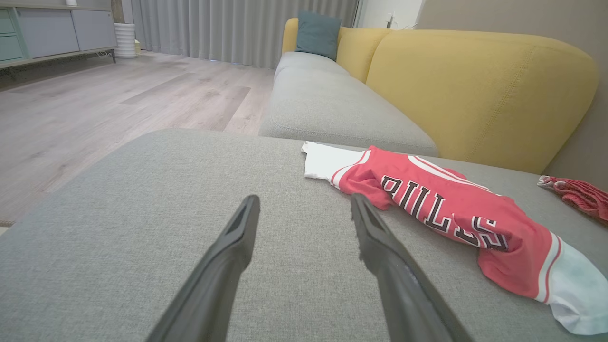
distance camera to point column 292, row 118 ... 0.68 m
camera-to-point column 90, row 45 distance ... 2.01 m
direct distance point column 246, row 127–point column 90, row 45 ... 1.93 m
